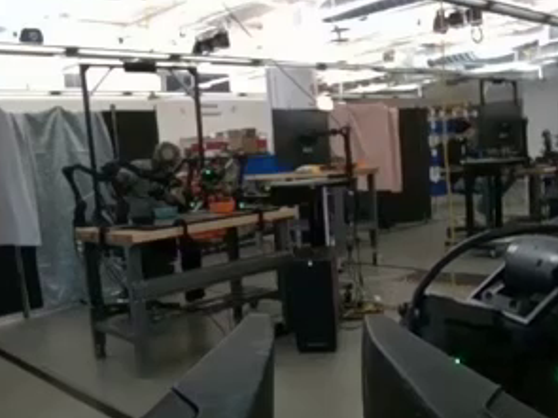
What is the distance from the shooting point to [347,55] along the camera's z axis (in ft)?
19.024

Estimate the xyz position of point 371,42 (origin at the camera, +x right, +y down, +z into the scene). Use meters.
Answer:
(0.858, -1.540, 5.784)

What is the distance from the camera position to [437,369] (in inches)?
3.13

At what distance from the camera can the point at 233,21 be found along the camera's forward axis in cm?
567.0

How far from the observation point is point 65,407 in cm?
329.1

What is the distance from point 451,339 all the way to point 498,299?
58 millimetres

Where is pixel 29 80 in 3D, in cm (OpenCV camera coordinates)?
(-226.3, -116.1, 554.6)

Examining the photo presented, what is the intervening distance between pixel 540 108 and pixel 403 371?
6130 millimetres

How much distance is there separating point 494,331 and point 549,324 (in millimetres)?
35

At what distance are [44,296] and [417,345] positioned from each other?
19.433 feet

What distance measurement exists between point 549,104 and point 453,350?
19.114ft

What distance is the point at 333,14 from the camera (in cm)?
568.3

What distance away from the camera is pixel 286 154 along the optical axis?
16.229 ft

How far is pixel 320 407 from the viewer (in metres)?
3.012

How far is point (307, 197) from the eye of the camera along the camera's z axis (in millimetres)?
4732

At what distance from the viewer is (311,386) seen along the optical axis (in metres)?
3.307

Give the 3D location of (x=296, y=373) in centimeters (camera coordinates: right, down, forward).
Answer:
(9.8, 96.0, 352.7)
